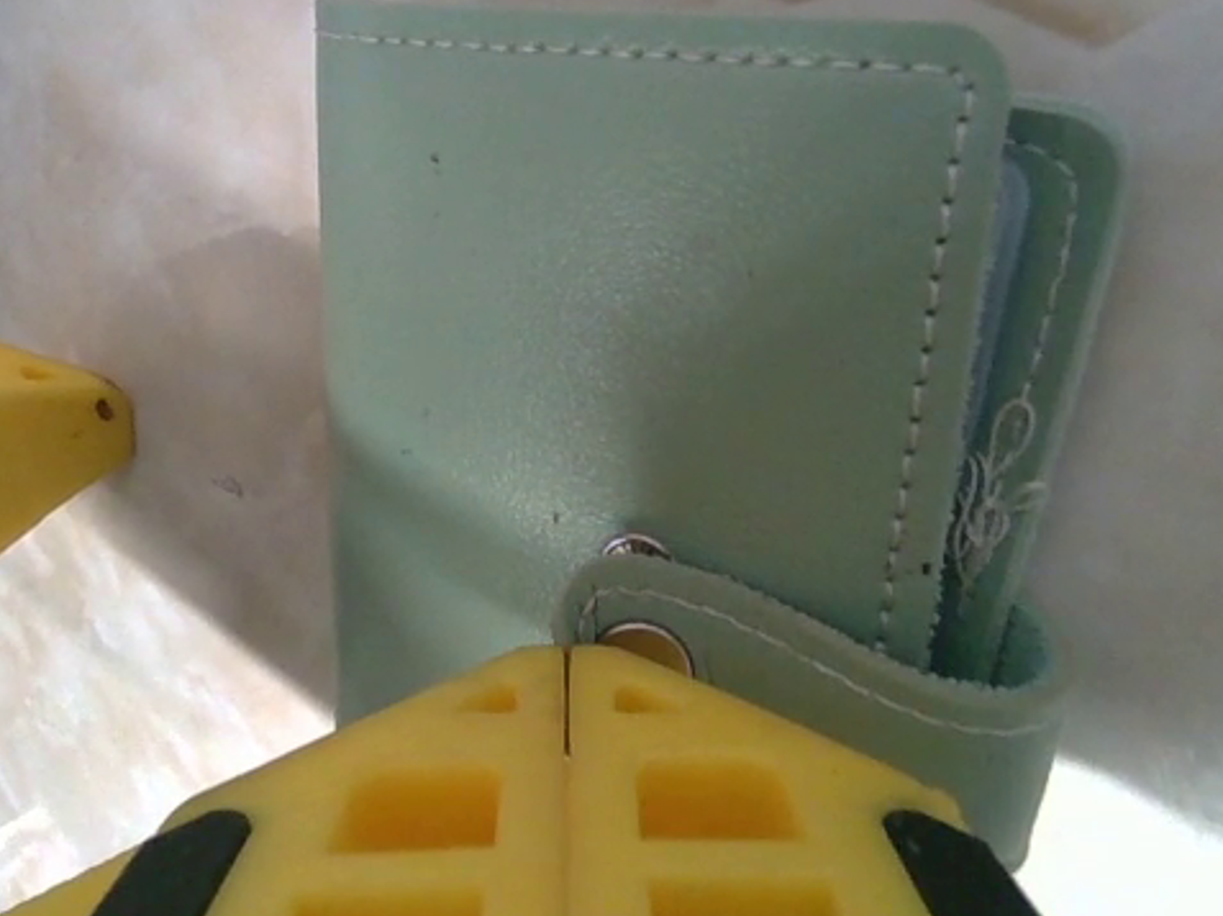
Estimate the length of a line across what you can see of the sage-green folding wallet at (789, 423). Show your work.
True span ≈ 7.4 cm
Endpoints: (329, 372), (1056, 453)
Apparent span = √((1056 − 329)² + (453 − 372)²) = 731 px
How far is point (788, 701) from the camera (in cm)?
8.7
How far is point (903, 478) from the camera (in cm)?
8.0
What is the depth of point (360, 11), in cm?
10.0
